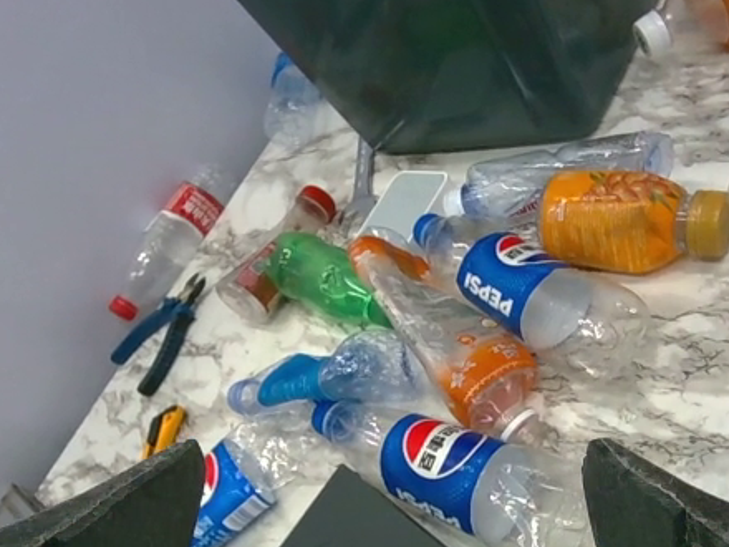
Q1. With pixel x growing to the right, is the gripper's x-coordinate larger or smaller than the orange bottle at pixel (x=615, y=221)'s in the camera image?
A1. Smaller

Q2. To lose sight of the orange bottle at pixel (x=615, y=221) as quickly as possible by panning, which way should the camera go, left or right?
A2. Left

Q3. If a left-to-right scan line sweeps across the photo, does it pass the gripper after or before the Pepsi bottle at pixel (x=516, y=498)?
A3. Before

